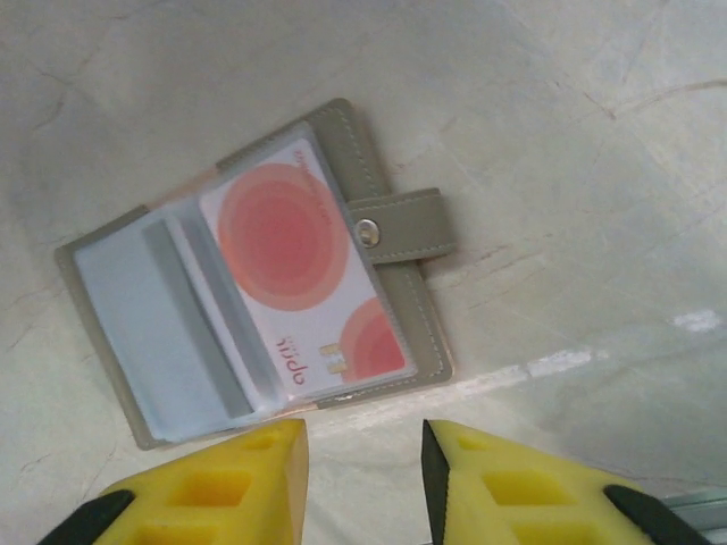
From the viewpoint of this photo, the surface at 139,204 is 0.192 m away.
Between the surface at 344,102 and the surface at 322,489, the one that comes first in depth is the surface at 344,102.
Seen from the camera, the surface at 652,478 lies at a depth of 0.146 m.
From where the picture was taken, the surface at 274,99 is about 0.162 m away.
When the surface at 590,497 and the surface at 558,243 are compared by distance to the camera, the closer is the surface at 590,497.
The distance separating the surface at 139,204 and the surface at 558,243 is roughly 0.168 m.
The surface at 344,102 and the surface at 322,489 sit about 0.157 m from each other.
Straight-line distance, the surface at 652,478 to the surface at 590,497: 0.114 m.
